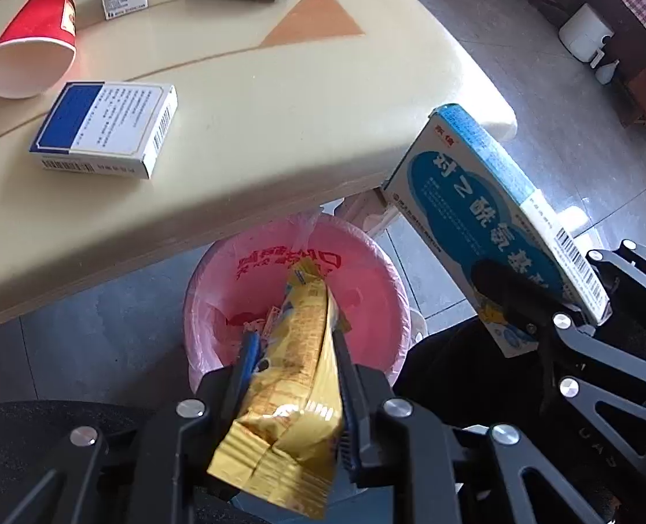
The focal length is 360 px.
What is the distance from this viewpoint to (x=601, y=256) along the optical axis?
0.418 feet

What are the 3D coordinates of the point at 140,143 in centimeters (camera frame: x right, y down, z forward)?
(-10.1, -6.7, 17.3)

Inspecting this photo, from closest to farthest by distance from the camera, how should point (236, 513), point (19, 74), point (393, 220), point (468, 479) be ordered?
point (468, 479) → point (19, 74) → point (236, 513) → point (393, 220)

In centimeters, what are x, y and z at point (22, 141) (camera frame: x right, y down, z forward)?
(-21.4, -8.7, 17.6)

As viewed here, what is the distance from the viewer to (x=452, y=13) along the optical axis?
1.13m

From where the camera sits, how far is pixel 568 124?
1.10 metres

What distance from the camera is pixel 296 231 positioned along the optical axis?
438mm

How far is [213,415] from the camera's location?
3.03 inches

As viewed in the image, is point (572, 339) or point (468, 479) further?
point (572, 339)

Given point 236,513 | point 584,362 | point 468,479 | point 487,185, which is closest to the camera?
point 468,479

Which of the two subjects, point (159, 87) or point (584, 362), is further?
point (159, 87)

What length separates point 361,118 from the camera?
240mm

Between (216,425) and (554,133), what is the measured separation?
1413mm

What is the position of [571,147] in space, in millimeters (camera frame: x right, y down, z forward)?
(947, -420, 1056)

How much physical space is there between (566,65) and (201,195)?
199.6 centimetres

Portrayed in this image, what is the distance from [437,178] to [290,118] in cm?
12.3

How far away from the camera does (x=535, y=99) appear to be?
1.08 m

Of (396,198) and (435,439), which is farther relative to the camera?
(396,198)

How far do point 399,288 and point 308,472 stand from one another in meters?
0.36

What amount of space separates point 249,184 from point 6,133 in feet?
0.66

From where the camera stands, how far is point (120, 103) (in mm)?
177

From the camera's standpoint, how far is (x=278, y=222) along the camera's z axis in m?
0.41

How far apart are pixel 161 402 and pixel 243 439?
0.60 metres
